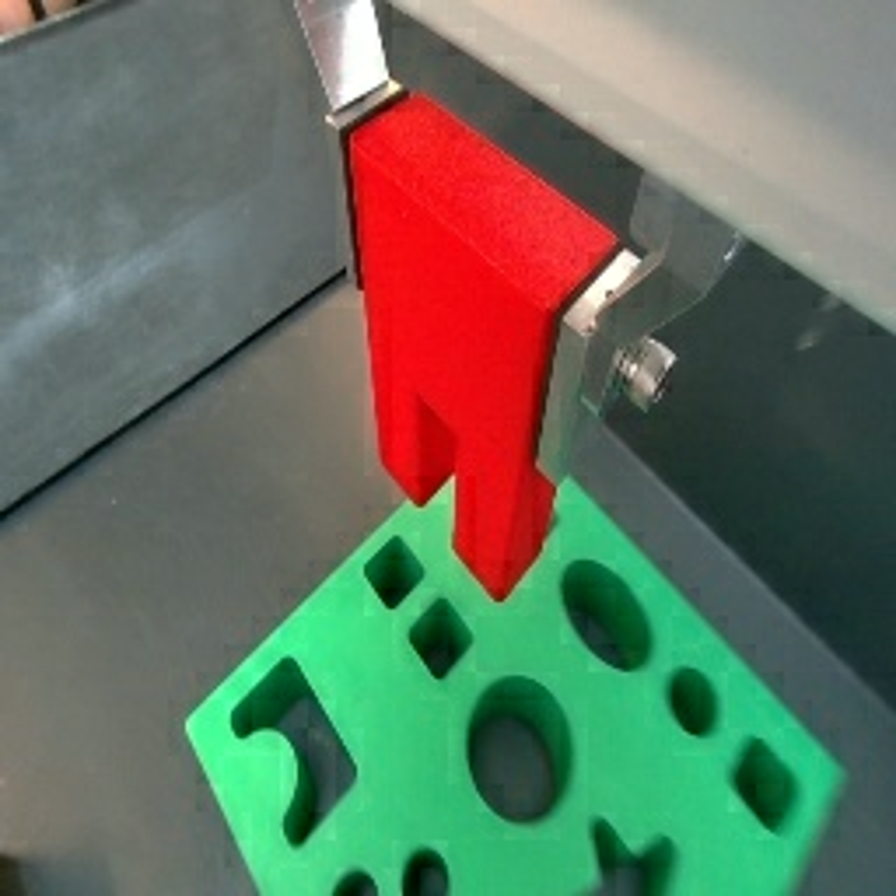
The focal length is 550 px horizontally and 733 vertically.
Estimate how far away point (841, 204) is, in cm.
6.2
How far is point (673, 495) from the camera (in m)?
0.387
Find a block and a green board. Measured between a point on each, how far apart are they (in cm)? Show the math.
Block: at (470, 264), depth ≈ 11.8 cm
Green board: at (351, 750), depth ≈ 26.5 cm
Gap across the image ≈ 14.9 cm
Depth gap = 26.5 - 11.8 = 14.7 cm
Straight-line distance = √(gap across the image² + depth gap²) = √(14.9² + 14.7²) = 20.9 cm
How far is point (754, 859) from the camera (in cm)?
24.4
